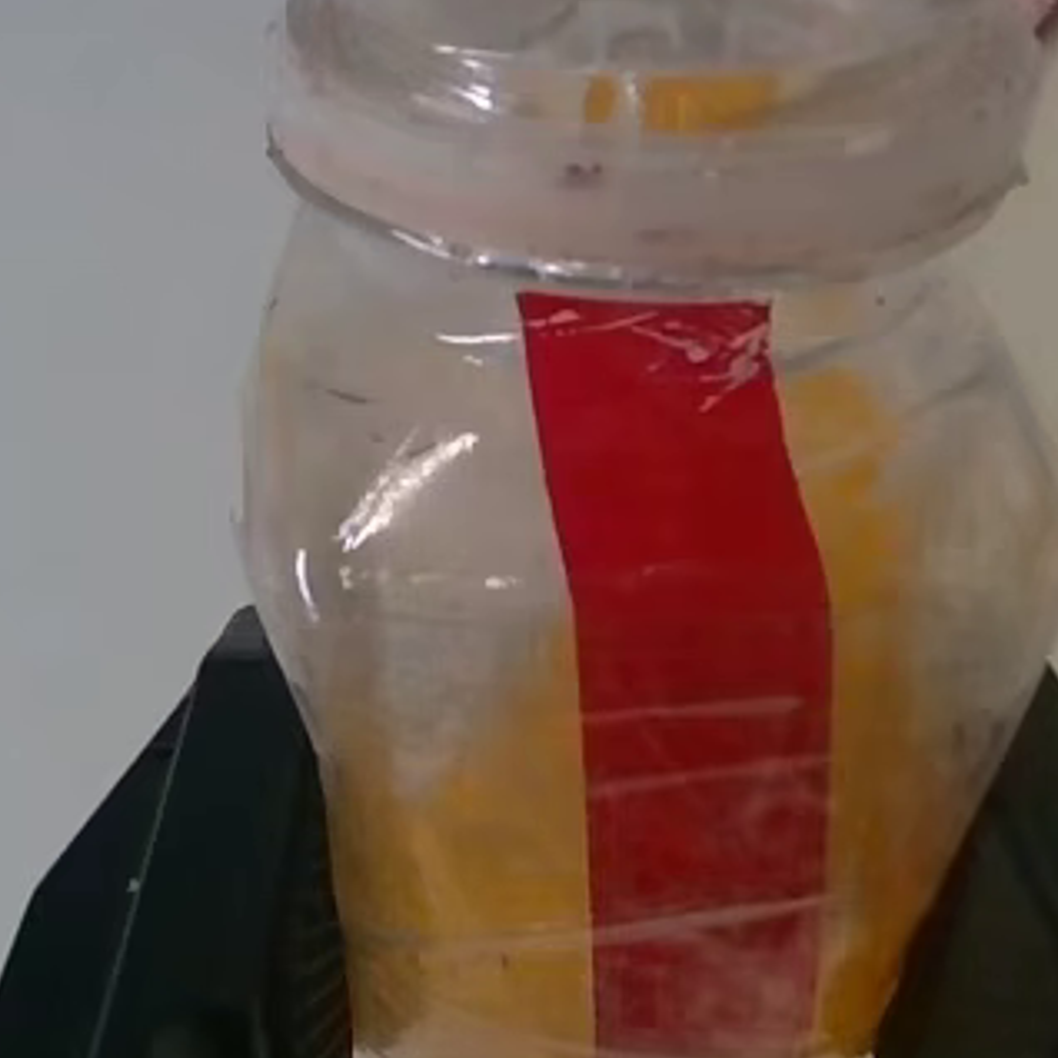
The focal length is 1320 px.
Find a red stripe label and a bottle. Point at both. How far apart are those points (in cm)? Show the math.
Red stripe label: pixel (697, 580), depth ≈ 5.9 cm
Bottle: pixel (667, 514), depth ≈ 6.2 cm
Difference in the image plane ≈ 0.3 cm
Depth difference = 6.2 − 5.9 = 0.3 cm
Total distance = √(difference in the image plane² + depth difference²) = √(0.3² + 0.3²) = 0.4 cm
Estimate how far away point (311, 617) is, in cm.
6.5
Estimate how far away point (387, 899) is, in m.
0.068
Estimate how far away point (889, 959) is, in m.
0.069
